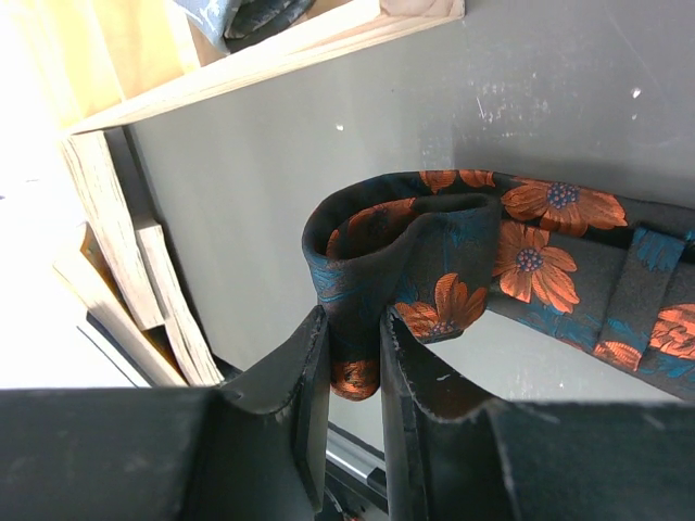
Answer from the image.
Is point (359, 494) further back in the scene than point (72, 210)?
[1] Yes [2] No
2
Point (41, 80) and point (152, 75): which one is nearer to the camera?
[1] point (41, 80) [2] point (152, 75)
2
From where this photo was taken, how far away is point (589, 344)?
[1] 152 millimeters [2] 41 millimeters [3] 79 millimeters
1
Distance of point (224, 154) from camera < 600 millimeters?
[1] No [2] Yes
2
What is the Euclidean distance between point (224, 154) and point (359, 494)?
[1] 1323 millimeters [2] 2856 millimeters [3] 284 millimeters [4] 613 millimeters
3
